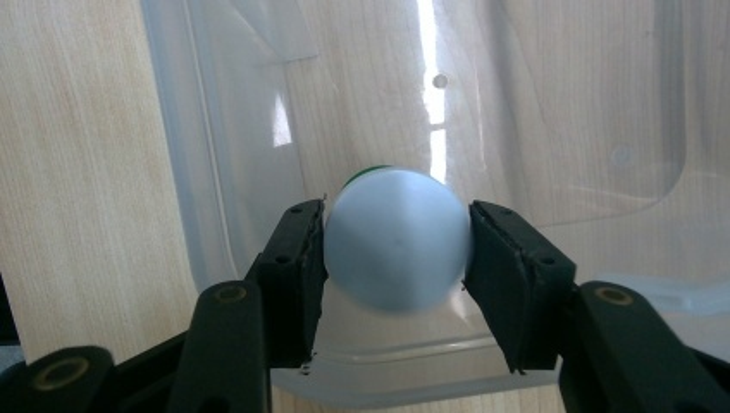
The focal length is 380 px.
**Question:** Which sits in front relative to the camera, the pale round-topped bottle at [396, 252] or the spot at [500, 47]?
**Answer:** The pale round-topped bottle at [396, 252].

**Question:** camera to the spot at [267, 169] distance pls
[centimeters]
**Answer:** ~17.1 cm.

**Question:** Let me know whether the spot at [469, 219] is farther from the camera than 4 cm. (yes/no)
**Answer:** Yes.

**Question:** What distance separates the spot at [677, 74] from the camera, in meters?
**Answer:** ~0.167 m.

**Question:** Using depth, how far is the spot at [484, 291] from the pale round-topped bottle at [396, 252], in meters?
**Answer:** ~0.023 m.

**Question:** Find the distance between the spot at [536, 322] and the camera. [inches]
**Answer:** ~2.8 in.

